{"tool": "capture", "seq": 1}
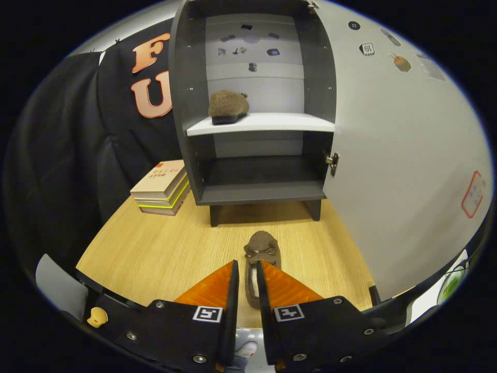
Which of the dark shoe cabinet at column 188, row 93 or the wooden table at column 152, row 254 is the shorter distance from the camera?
the dark shoe cabinet
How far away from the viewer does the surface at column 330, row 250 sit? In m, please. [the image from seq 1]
0.369 m
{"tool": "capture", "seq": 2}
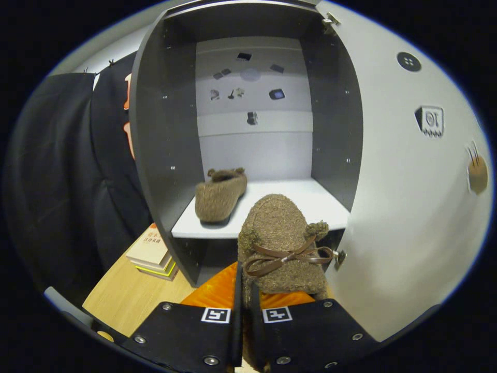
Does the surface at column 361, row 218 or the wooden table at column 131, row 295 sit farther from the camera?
the wooden table at column 131, row 295
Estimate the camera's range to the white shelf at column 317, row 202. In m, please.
0.351 m
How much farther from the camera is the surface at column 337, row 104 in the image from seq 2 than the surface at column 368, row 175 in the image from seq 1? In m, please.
0.046 m
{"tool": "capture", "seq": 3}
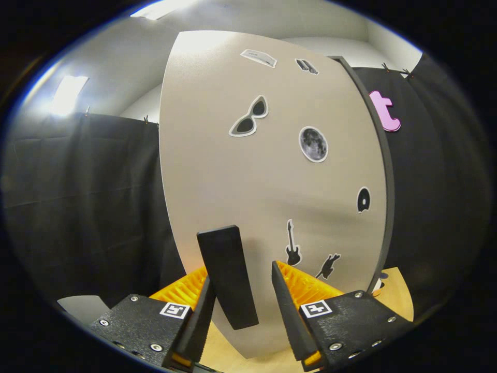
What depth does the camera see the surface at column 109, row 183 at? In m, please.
0.754 m
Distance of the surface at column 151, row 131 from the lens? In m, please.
1.173 m
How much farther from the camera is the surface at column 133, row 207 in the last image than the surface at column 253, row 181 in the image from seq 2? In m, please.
0.389 m
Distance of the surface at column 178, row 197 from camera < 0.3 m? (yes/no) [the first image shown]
no
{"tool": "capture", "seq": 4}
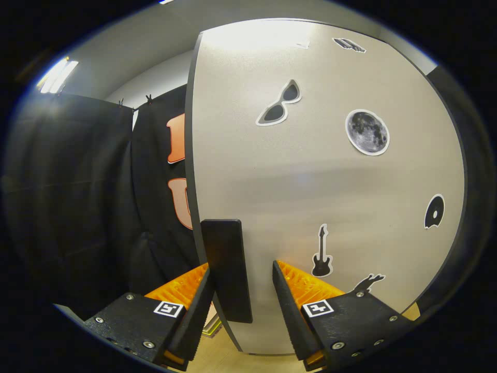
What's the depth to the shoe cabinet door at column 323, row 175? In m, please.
0.123 m
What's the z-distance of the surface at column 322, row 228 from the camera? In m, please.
0.124 m
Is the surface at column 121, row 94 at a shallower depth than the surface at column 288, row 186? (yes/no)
no
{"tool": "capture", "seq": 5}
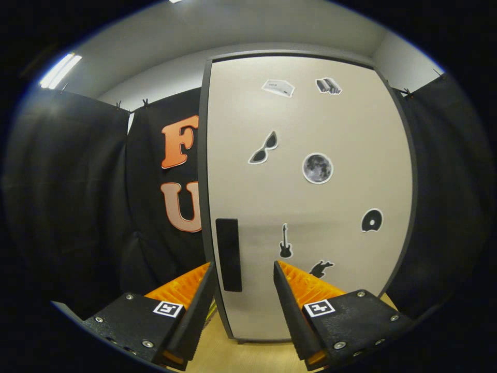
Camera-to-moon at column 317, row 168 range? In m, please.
0.236 m
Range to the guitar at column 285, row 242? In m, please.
0.240 m
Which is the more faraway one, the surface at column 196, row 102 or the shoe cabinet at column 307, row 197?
the surface at column 196, row 102
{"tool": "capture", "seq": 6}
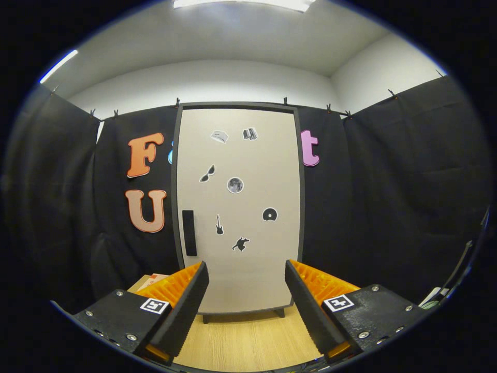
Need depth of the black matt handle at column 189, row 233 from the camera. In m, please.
0.417 m
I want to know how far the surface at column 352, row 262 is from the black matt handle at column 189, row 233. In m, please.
1.211 m
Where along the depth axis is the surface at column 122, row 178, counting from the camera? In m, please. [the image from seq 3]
0.852 m
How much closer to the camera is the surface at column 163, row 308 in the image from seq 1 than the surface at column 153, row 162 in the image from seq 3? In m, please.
1.076 m
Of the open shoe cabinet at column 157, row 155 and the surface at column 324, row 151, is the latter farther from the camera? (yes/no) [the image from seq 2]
yes
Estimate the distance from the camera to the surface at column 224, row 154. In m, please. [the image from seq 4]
0.142 m
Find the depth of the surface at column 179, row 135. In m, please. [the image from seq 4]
0.802 m
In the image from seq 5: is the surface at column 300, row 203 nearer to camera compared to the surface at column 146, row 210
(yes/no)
yes
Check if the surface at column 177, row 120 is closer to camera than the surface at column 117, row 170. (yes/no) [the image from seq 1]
yes
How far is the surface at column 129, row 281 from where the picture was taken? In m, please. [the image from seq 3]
0.662 m
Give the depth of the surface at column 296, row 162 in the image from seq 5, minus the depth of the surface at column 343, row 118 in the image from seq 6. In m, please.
-0.928 m
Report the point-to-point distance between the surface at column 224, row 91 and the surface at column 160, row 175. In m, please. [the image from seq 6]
1.013 m
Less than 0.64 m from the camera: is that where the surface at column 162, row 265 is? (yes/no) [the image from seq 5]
no
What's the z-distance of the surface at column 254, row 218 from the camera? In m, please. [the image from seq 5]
0.248 m
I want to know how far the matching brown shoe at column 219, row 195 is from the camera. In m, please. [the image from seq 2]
0.257 m
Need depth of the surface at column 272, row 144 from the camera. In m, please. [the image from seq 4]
0.132 m
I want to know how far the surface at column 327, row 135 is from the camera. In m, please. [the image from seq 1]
0.376 m
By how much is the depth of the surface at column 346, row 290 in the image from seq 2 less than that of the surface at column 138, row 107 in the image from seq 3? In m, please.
1.595 m
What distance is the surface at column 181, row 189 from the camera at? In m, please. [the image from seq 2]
0.331 m
